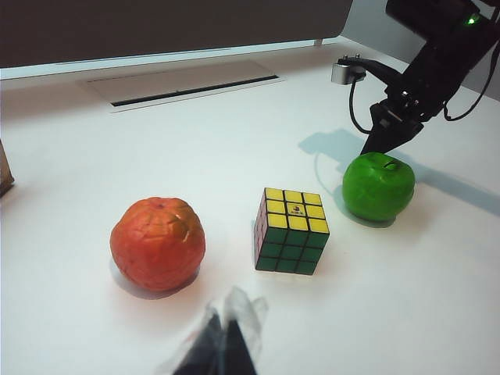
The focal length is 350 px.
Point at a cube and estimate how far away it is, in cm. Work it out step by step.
Location: (291, 230)
Endpoints: (286, 272), (296, 191)
Size in pixels = sqrt((296 - 286)^2 + (272 - 191)^2) = 82 px
Real size: about 7.9 cm
Distance = focal length * real size / size in pixels = 350 * 7.9 / 82 = 33.7 cm
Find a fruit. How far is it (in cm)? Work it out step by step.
Location: (157, 241)
Endpoints: (131, 281), (188, 204)
Size in pixels = sqrt((188 - 131)^2 + (281 - 204)^2) = 96 px
Real size: about 7.3 cm
Distance = focal length * real size / size in pixels = 350 * 7.3 / 96 = 26.6 cm
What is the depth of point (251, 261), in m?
0.35
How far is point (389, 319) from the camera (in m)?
0.32
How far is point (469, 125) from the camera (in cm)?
75.4
